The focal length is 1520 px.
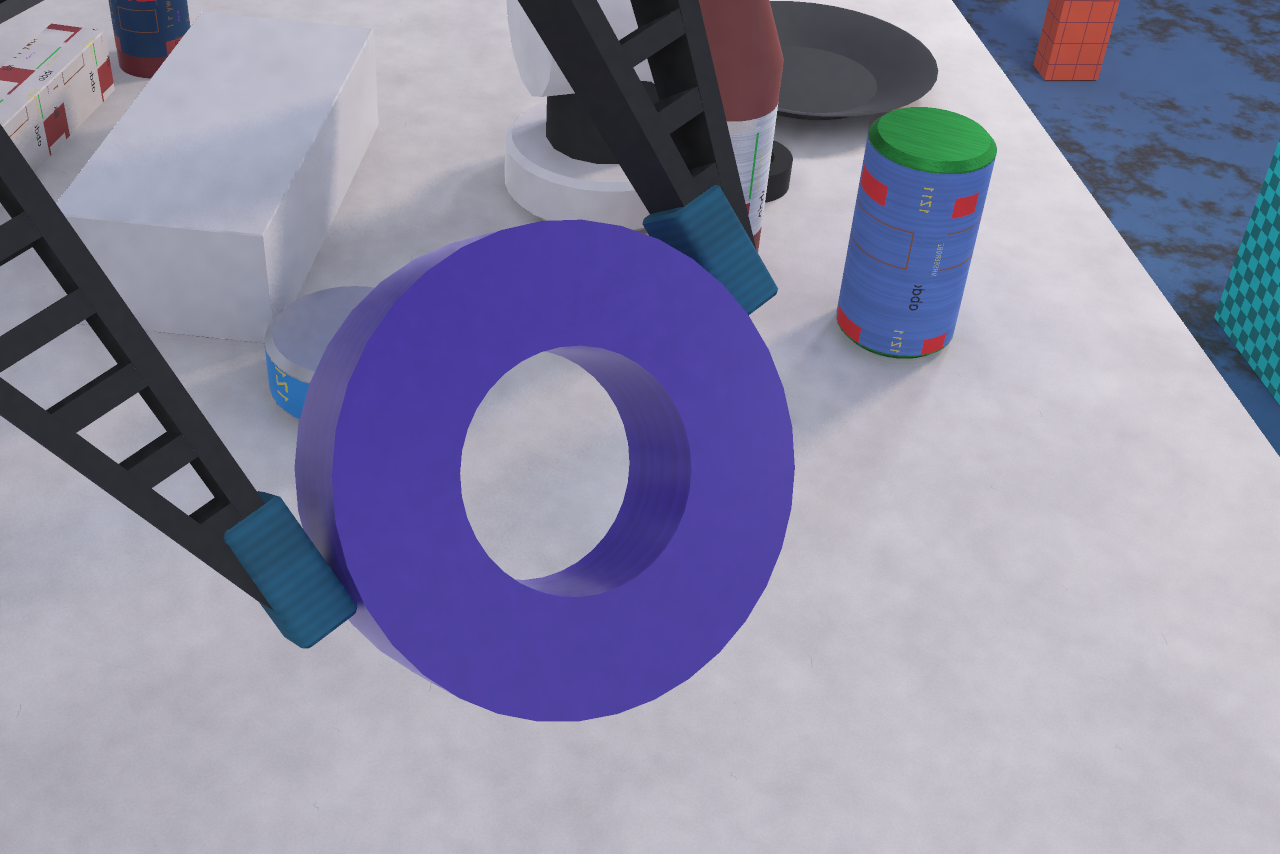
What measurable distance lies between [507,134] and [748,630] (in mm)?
401

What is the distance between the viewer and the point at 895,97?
1.050 meters

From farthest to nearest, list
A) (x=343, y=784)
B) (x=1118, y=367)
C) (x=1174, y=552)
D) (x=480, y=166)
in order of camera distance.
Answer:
(x=480, y=166) → (x=1118, y=367) → (x=1174, y=552) → (x=343, y=784)

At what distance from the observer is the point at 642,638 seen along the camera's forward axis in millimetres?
197

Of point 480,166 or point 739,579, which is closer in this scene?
point 739,579

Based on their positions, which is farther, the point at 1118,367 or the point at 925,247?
the point at 1118,367

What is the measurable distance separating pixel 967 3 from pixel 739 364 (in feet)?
9.327

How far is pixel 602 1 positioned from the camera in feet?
2.734

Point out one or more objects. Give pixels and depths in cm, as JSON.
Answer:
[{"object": "box", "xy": [228, 172], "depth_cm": 80.6}, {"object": "can", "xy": [914, 230], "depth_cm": 77.6}]

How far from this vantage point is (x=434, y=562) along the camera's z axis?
0.606 ft

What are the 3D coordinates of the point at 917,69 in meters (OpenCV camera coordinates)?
(0.197, -0.254, 1.078)

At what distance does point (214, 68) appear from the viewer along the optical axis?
2.946 feet

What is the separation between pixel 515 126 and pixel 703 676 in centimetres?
42.6

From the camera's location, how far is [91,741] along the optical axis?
0.595 meters

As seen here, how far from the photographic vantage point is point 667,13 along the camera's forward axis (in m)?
0.204

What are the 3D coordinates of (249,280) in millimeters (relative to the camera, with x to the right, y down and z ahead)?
(-200, -75, 778)

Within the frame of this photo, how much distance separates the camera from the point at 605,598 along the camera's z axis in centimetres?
19.5

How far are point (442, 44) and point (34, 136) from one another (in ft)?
1.001
